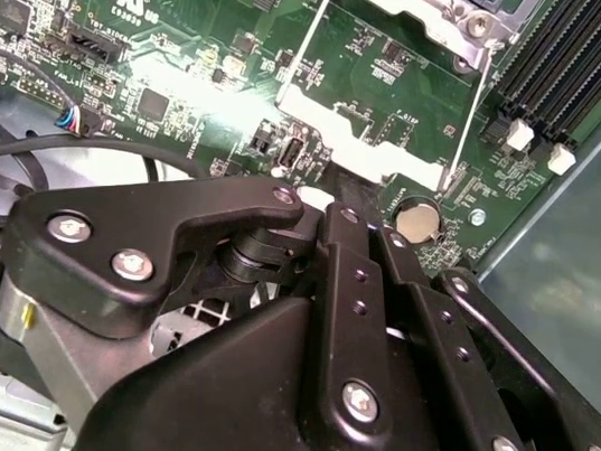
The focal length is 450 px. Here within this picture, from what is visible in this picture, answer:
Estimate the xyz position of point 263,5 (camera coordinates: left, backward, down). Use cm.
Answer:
(1.2, -14.5, -7.3)

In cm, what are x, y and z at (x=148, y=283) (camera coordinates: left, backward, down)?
(2.4, -7.0, 0.9)

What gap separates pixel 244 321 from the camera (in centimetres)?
7.8

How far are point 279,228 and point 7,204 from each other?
172 millimetres

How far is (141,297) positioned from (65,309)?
0.040 feet

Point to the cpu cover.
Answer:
[355, 156]

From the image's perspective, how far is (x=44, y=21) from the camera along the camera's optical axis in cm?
16.7

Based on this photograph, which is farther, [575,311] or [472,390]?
[575,311]

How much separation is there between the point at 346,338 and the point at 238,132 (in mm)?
130

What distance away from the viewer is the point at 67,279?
6.6cm

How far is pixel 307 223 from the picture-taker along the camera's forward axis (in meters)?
0.124

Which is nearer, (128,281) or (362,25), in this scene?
(128,281)

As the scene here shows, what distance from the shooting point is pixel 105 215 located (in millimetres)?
78

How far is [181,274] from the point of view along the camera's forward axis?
97mm

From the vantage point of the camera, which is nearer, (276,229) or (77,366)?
(77,366)

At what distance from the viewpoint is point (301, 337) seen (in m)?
0.080

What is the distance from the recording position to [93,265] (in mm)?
67
